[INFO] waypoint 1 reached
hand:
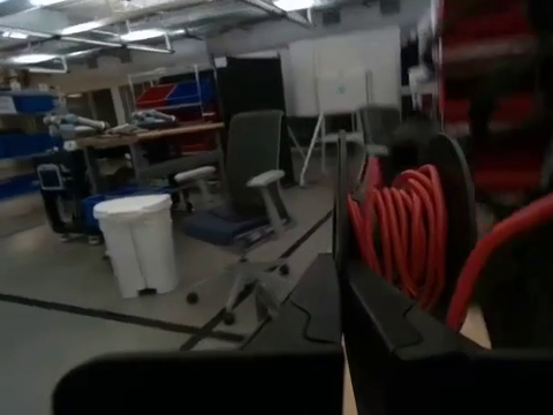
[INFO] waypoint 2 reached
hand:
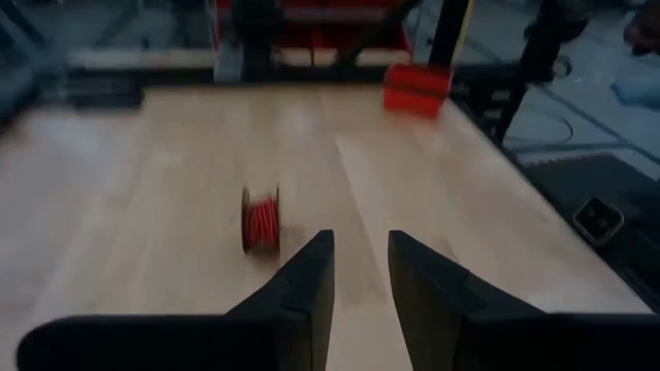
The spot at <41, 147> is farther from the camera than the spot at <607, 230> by 0.3 feet.
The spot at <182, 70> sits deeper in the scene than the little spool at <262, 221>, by 1.0 feet.
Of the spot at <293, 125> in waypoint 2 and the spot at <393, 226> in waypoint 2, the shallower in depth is the spot at <393, 226> in waypoint 2.
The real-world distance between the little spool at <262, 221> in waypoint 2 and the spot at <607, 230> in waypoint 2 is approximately 1.2 feet.
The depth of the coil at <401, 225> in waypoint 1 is 0.4 feet.
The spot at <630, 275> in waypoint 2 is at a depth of 1.1 feet.
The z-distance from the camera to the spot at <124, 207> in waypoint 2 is 1.2 feet.
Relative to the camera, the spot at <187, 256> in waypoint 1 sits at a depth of 10.1 feet.
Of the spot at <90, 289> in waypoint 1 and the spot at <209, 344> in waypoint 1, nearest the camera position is the spot at <209, 344> in waypoint 1.
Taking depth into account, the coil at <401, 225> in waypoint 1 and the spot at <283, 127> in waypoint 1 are 7.0 feet apart.
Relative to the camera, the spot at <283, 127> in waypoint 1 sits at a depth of 7.2 feet.
